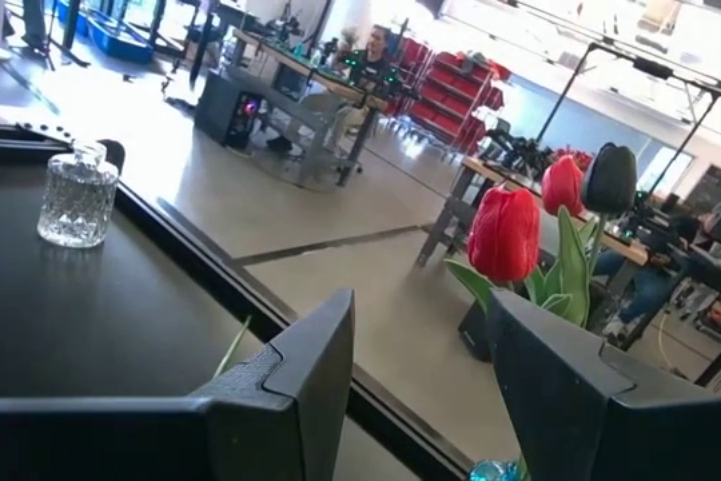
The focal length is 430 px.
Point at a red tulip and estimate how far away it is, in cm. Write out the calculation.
Location: (506, 233)
Endpoints: (470, 234), (538, 234)
Span in the image = 538 - 470 = 68 px
Actual span ≈ 3.1 cm
Distance from the camera = focal length * actual span / span in the image = 430 * 3.1 / 68 = 19.6 cm
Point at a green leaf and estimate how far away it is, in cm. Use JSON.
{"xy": [477, 286], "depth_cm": 21.3}
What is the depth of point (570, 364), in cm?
6.8
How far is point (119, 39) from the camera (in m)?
3.836
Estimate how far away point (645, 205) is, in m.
2.660
